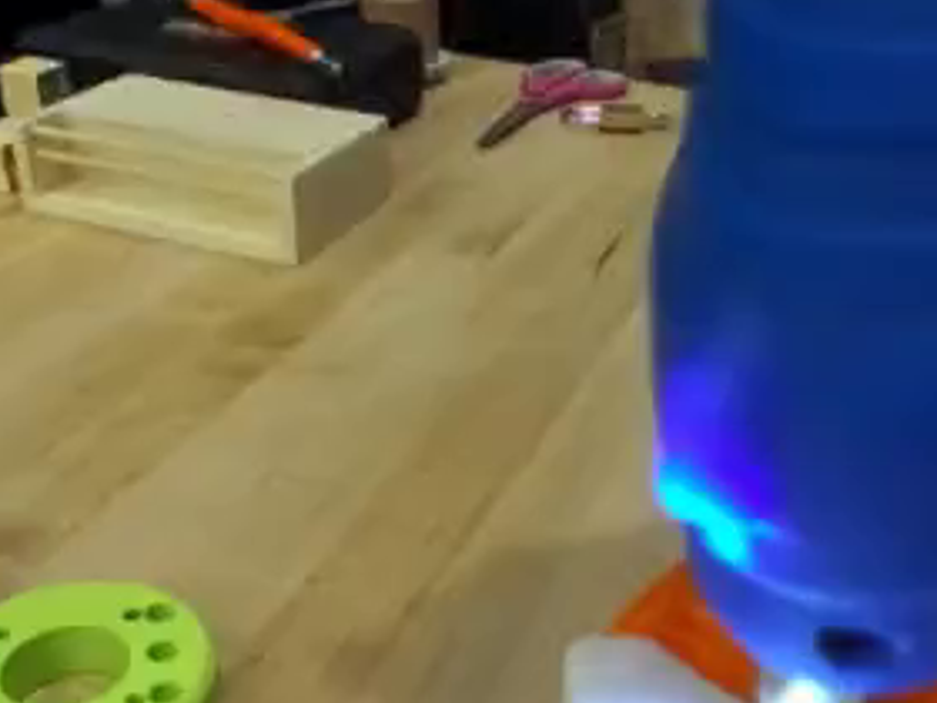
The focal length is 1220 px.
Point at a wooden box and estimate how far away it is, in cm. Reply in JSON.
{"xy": [239, 172], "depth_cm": 66.5}
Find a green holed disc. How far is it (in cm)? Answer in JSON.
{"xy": [61, 697], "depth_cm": 38.4}
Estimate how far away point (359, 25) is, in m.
0.86
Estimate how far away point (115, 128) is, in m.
0.70
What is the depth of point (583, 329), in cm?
61.6
